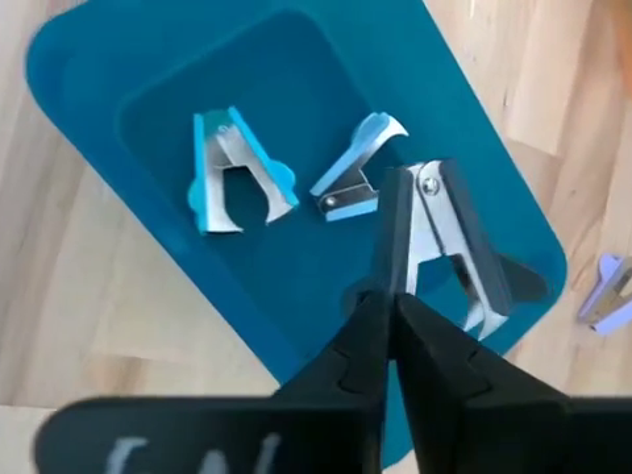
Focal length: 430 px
Question: how far away is the black-and-silver staple remover at pixel [449, 244] from the camera in this shot
Answer: 4.6 inches.

Question: What's the range from the camera to the light-blue staple remover at pixel [215, 171]?
Answer: 7.2 inches.

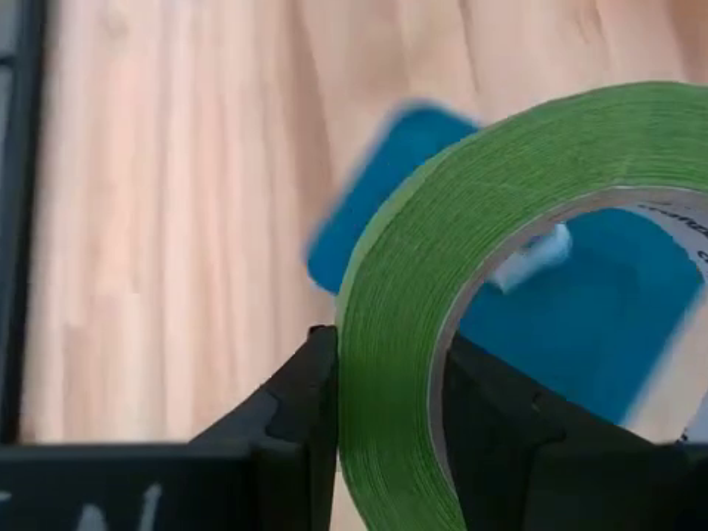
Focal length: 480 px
Question: how far away is the blue tray at pixel [363, 199] from the camera in this shot
Answer: 11.4 inches.

Question: What's the range from the camera to pixel [185, 291]?
Answer: 14.4 inches.

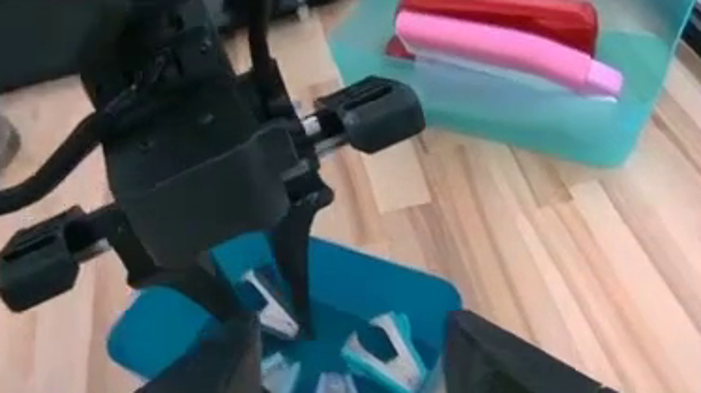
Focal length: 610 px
Question: how far away is the red stapler at pixel [503, 19] from the camera in this shot
Answer: 20.3 inches.

Question: What's the range from the camera to the pink stapler at pixel [512, 64]?
Answer: 18.5 inches.

